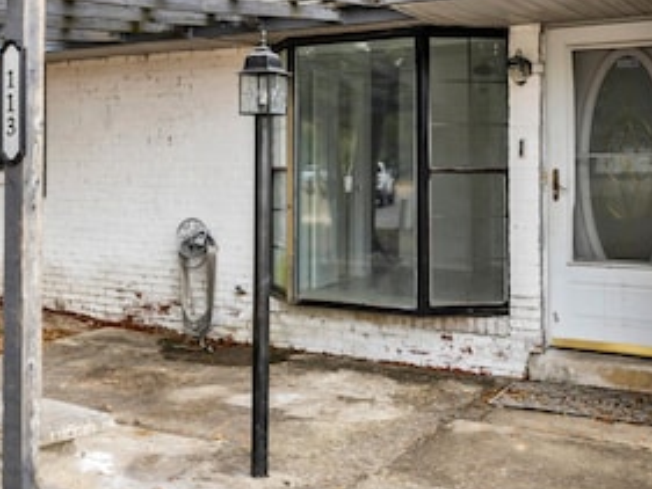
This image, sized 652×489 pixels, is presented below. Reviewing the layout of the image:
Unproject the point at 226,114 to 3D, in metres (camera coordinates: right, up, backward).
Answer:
(-0.82, 1.07, -7.32)

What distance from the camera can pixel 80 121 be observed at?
26.9 feet

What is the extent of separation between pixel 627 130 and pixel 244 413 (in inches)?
118

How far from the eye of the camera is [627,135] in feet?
19.3

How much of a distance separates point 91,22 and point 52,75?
315 centimetres

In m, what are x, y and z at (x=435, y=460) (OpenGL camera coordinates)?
(0.53, -1.06, -4.70)

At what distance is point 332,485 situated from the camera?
4325 millimetres

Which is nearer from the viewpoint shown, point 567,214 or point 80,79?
point 567,214

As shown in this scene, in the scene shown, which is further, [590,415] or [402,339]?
[402,339]

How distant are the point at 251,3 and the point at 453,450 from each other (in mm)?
2692

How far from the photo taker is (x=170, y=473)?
4404 mm

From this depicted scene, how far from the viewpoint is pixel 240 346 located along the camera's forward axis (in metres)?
7.35

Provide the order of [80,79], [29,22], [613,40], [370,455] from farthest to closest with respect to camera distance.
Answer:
[80,79], [613,40], [370,455], [29,22]

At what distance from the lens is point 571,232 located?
609 centimetres

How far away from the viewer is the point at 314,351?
23.3ft

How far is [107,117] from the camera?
801 centimetres

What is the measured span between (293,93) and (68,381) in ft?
8.31

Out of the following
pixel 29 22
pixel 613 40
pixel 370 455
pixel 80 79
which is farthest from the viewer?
pixel 80 79

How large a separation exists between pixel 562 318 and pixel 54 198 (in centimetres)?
474

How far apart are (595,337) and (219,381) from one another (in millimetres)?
2480

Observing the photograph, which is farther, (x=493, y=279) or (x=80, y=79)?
(x=80, y=79)

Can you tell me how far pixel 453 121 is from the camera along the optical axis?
6.12m

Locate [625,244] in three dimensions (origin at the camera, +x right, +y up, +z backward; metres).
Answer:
(1.91, 0.02, -5.98)
